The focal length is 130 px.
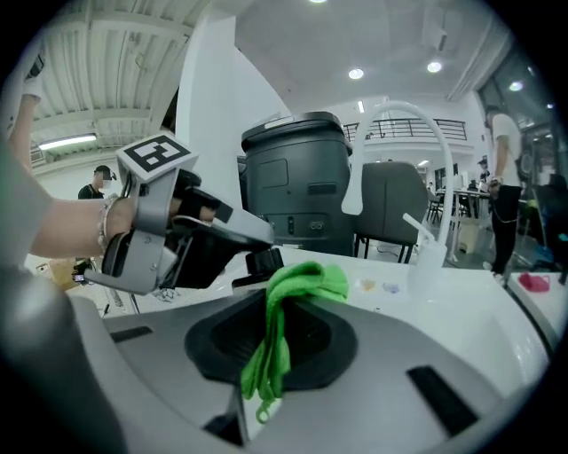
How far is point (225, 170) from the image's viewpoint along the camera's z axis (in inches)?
22.16

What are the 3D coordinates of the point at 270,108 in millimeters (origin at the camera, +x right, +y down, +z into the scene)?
(-130, -2173, 2023)

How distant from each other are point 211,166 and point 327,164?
0.48m

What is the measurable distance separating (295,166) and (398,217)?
1.890 feet

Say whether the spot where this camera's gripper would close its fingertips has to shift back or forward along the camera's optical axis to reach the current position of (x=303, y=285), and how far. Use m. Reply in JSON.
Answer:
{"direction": "back", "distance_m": 0.018}

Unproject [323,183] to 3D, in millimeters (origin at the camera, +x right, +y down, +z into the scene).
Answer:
(193, -177, 529)

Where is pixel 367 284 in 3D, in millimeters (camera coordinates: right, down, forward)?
(212, 138, 264)

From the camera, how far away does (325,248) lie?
58.6 centimetres

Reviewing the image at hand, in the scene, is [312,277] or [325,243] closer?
[312,277]

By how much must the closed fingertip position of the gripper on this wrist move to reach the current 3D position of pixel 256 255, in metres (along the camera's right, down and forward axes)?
(-0.017, -0.019, 0.040)

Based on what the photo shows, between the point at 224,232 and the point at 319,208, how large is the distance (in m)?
0.50

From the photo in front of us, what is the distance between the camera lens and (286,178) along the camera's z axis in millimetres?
578

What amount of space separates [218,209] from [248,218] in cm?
3.1

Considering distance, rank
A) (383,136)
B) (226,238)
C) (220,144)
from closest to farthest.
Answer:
(226,238) → (220,144) → (383,136)

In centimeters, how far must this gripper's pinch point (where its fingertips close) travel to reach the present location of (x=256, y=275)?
3.6

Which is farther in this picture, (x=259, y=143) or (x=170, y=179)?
(x=259, y=143)

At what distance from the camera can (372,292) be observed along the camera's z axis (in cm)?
24.5

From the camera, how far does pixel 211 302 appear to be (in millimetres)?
71

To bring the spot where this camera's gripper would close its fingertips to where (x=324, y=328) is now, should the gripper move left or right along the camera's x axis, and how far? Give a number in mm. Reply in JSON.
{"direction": "right", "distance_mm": 31}

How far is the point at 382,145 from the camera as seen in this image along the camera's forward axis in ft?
12.32

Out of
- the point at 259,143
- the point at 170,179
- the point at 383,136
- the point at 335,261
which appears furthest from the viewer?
the point at 383,136

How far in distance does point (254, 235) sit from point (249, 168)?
62.3cm

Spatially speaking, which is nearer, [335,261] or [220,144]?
[335,261]

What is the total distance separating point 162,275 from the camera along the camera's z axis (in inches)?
3.27

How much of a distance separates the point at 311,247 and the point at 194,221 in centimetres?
56.0

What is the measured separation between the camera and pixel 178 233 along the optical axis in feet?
0.37

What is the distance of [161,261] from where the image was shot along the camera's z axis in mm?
85
